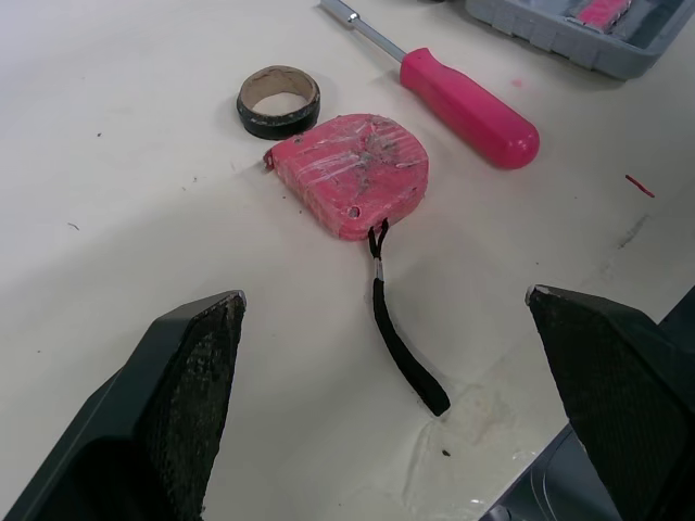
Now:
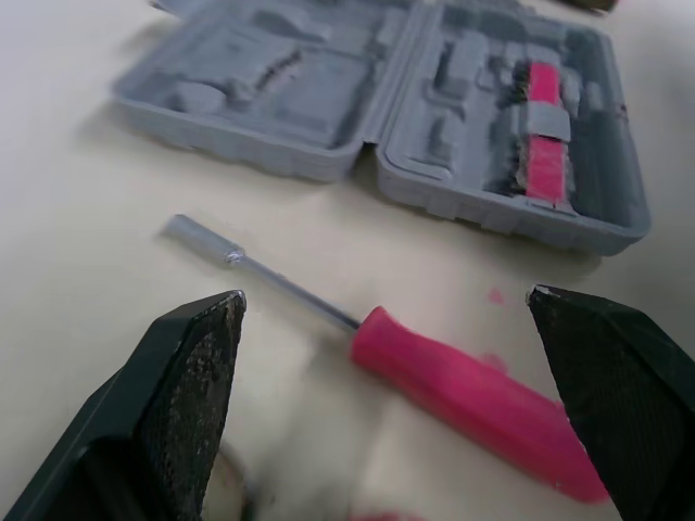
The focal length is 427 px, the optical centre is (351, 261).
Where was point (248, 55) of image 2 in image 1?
out of view
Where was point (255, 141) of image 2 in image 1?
out of view
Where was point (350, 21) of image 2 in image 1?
out of view
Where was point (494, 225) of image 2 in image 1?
[538, 39]
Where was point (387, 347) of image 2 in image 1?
[422, 65]
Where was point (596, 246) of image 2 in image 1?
[612, 62]
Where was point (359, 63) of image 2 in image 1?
out of view
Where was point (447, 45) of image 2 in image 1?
out of view
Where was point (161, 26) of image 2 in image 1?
out of view
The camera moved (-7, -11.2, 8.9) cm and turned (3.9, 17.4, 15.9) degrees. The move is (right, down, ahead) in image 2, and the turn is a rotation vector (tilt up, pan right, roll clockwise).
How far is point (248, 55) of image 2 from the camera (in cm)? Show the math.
In image 1: out of view, so can't triangulate
Depth ≈ 24.5 cm
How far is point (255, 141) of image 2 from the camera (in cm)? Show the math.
In image 1: out of view, so can't triangulate
Depth ≈ 18.8 cm
